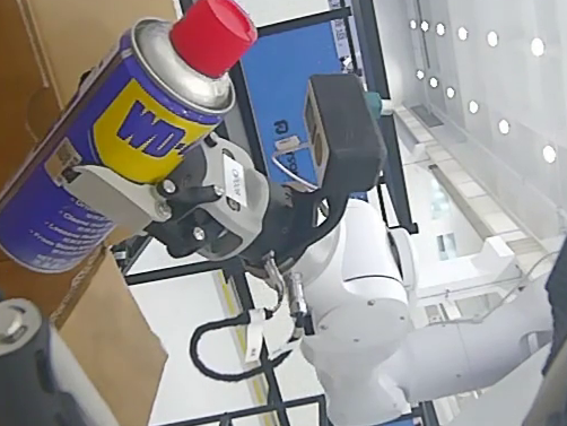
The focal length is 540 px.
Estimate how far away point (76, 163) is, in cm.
27.3
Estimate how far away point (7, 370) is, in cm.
7.8
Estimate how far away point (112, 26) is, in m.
0.435
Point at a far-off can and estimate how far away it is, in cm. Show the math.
Location: (160, 90)
Edge pixels: (78, 92), (171, 171)
Size in pixels = √((171 - 78)² + (171 - 92)²) = 122 px
True size ≈ 5.9 cm
Depth = focal length · true size / size in pixels = 540 · 5.9 / 122 = 26.1 cm
